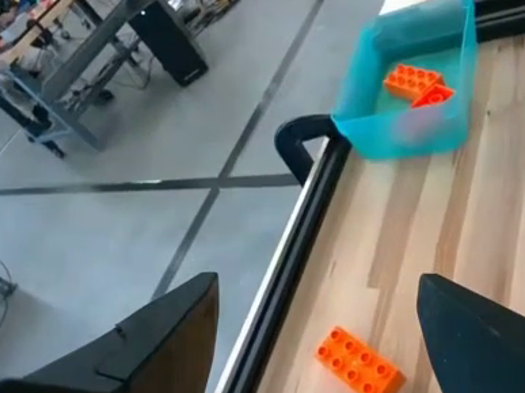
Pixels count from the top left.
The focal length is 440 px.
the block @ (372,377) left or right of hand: right
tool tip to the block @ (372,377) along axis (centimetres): 16
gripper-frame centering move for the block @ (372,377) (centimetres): right: 5 / down: 16
